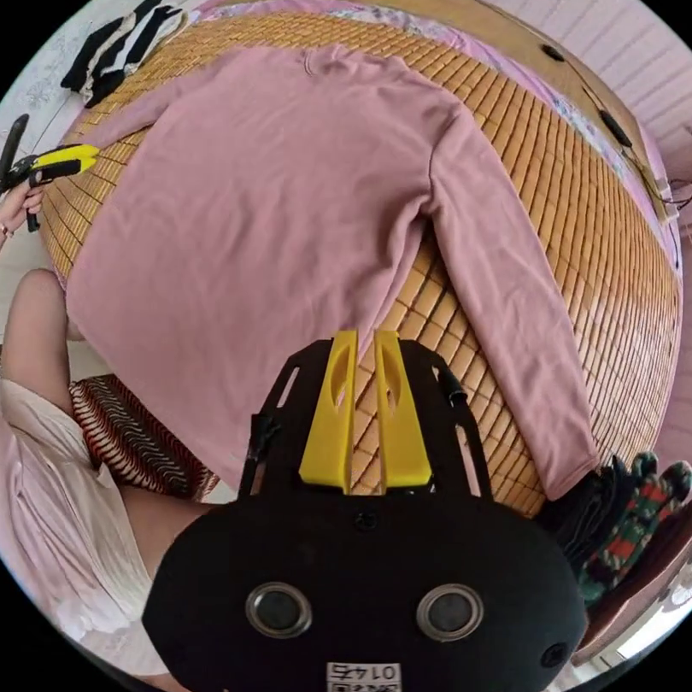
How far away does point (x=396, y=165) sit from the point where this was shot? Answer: I'd say 9.4 inches.
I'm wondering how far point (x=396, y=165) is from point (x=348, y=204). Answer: Straight line: 3.3 inches.
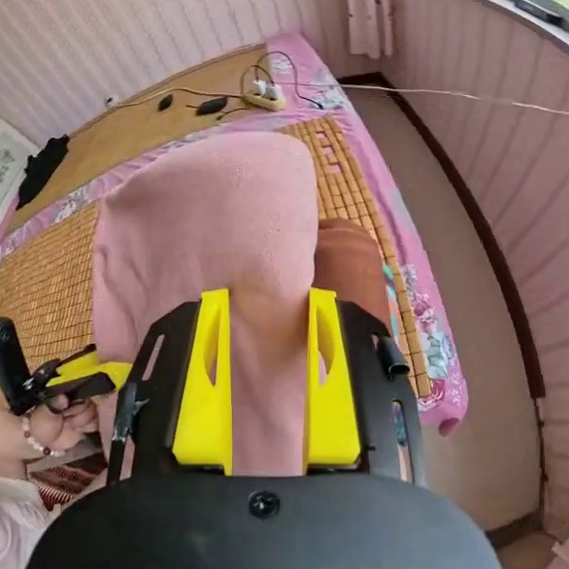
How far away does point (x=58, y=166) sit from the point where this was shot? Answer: I'd say 50.9 inches.
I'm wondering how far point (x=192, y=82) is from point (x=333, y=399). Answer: Straight line: 67.5 inches.
